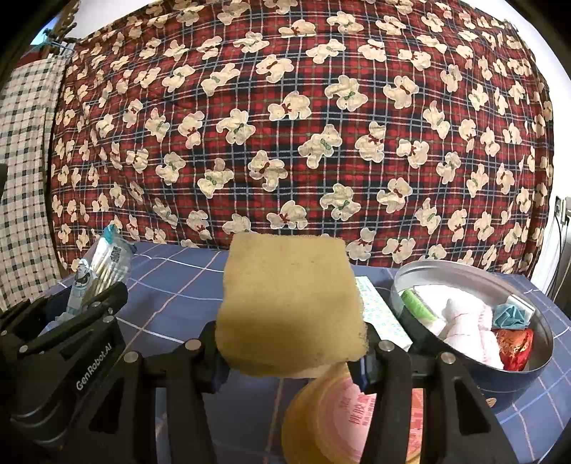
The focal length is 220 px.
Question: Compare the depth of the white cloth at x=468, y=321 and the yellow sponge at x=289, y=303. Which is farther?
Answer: The more distant is the white cloth.

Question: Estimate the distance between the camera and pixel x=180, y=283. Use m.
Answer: Roughly 0.326 meters.

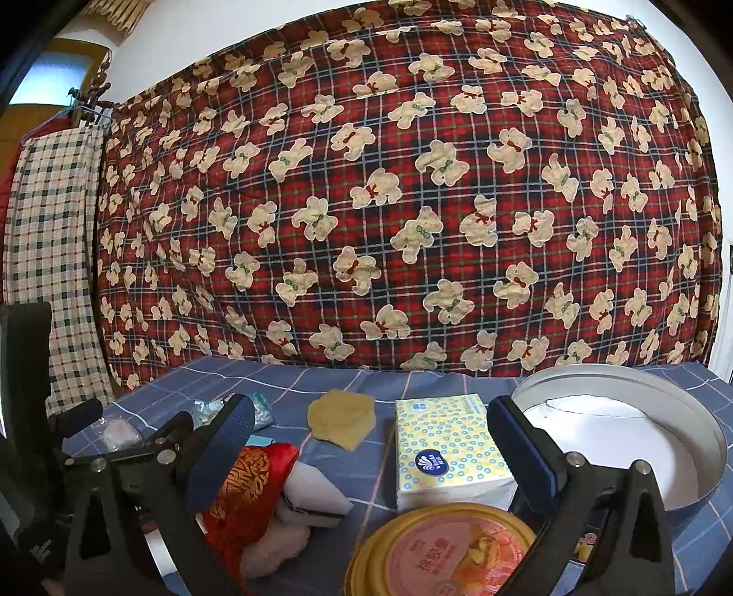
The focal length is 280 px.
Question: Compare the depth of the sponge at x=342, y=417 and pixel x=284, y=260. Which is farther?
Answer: The more distant is pixel x=284, y=260.

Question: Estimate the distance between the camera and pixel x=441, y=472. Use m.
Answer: Roughly 0.166 meters.

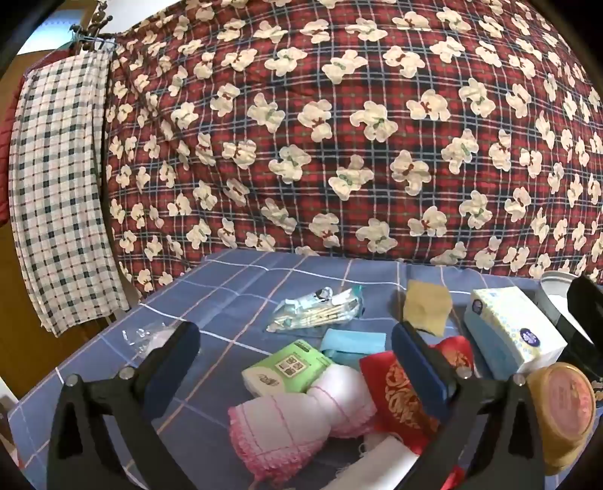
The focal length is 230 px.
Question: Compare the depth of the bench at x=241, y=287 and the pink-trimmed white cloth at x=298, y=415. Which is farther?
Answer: The more distant is the bench.

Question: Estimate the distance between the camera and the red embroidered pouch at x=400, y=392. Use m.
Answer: Roughly 0.109 meters.

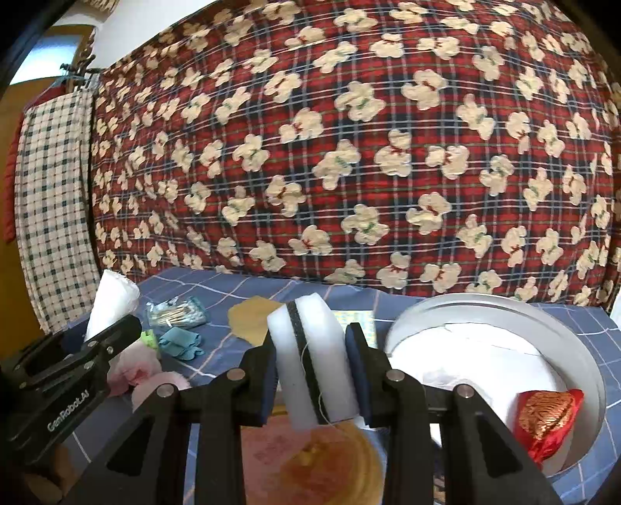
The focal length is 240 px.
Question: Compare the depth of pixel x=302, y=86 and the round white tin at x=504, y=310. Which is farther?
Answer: The more distant is pixel x=302, y=86.

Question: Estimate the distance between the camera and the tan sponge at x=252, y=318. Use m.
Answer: Roughly 0.292 meters.

